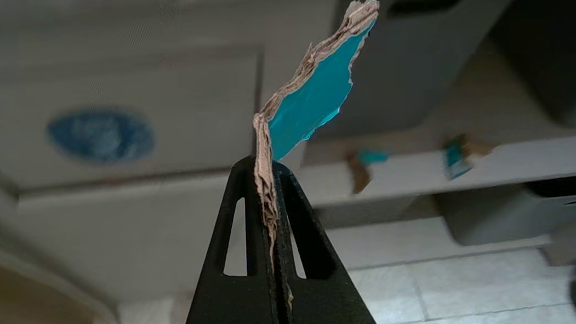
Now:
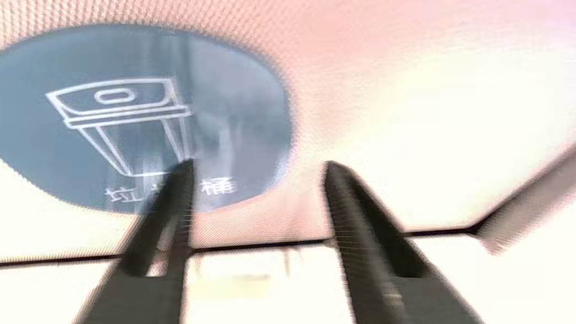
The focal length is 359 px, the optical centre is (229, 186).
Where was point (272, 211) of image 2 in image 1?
[166, 165]
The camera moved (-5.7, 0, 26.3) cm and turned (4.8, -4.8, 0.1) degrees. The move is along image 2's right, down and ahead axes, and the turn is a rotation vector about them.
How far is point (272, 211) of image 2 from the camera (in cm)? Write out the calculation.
Same point in image 1: (166, 165)
Lens distortion: small
Without the rotation = (166, 165) rotated by (-4.8, 4.8, -0.1) degrees = (197, 195)
Disparity in x = 197 − 272 = -75 px
Pixels from centre = 197 − 229 = -32 px
Depth = (focal length × move right − pixels from centre × move ahead) / disparity = (359 × (-5.7) − (-32) × 26.3) / (-75) = (-2046.3 − (-841.6)) / (-75) = -1204.7 / (-75) = 16.1 cm
